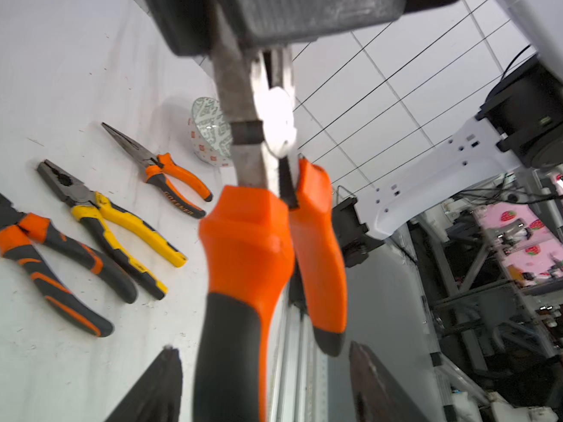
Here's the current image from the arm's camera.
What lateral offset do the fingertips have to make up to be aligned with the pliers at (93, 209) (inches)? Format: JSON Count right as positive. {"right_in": -6.6}
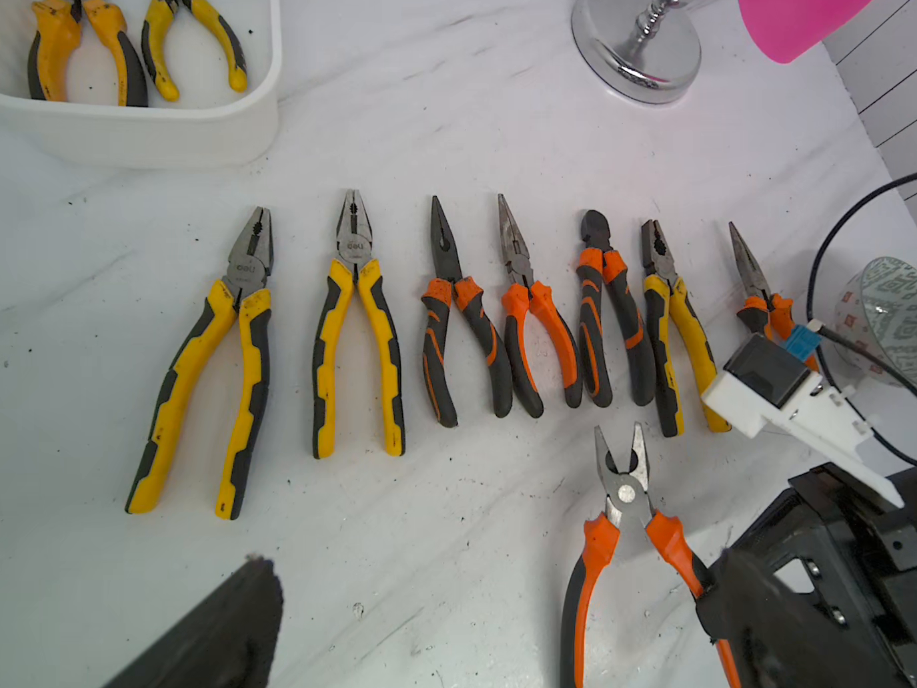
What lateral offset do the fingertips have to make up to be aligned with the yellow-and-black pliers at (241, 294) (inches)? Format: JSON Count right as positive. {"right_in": -5.9}
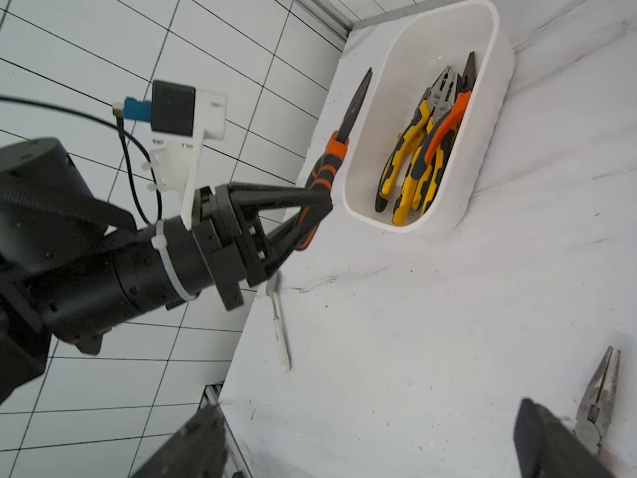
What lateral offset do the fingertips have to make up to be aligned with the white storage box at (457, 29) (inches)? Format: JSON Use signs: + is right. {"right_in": 4.0}
